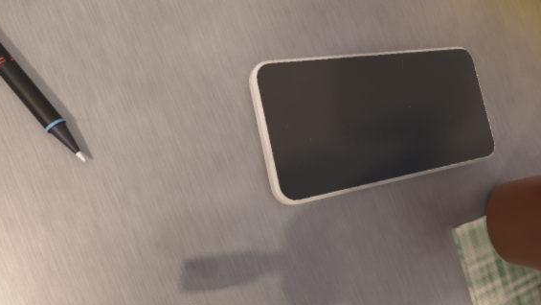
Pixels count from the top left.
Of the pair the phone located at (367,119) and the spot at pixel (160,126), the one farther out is the phone located at (367,119).
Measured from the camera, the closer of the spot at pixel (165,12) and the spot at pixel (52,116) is the spot at pixel (52,116).
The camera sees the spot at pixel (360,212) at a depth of 212 millimetres.
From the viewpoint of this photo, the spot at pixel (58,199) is 164 millimetres away.
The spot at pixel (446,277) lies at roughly 225 millimetres from the camera.
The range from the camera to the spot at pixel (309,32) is 220 millimetres.
